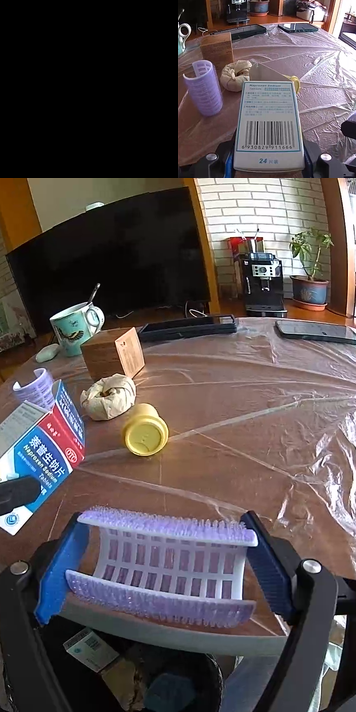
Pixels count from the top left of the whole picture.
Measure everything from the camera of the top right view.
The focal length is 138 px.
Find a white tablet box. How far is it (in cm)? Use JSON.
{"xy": [268, 127], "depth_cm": 9.3}
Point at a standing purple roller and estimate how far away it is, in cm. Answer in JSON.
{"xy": [204, 89], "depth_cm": 14.6}
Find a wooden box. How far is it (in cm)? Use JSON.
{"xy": [217, 49], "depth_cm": 22.2}
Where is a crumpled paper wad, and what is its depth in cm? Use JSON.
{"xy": [235, 74], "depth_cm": 21.5}
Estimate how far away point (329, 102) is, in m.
0.209
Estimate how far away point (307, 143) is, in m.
0.091
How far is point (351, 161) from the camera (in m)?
0.126
